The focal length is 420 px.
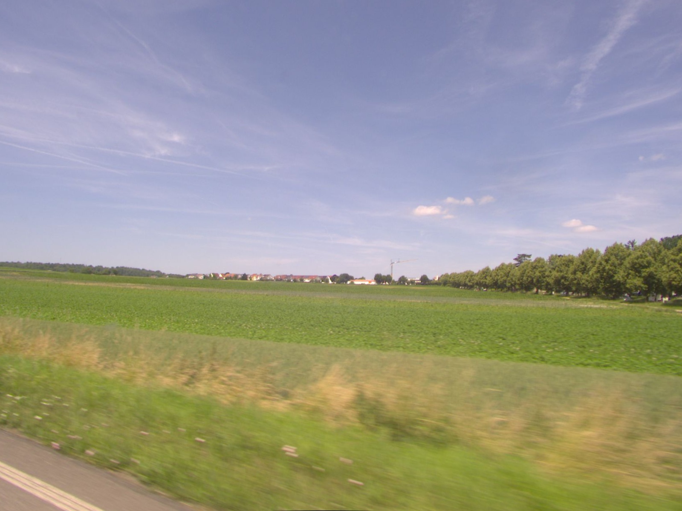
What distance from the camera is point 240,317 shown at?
3113cm

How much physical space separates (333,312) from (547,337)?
19985mm

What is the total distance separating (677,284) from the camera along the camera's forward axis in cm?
6663

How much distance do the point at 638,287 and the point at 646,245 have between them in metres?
8.22

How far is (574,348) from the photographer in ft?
66.2

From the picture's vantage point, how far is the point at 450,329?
92.3ft

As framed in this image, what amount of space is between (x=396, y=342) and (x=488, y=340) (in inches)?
225

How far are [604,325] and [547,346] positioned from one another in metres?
15.9

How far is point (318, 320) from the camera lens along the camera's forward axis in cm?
3158

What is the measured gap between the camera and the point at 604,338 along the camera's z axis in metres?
25.7

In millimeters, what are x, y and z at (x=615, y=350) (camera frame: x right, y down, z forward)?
(12124, 4073, 19081)

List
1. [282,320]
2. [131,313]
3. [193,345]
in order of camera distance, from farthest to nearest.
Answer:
[131,313] > [282,320] > [193,345]

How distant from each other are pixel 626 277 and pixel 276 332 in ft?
268

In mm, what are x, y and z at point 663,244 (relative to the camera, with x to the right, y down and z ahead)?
(58873, -1843, 79652)

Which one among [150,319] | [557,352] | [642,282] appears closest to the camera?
[557,352]

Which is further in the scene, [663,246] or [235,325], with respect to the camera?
[663,246]

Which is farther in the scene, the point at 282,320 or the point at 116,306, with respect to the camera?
the point at 116,306

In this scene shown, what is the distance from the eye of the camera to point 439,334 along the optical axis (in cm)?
2537

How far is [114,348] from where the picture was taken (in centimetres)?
1394

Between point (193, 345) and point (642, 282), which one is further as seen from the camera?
point (642, 282)

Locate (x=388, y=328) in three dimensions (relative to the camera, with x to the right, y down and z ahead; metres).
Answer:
(3.10, 4.68, 27.92)

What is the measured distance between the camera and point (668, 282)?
6942 cm

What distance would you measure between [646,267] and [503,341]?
7334cm
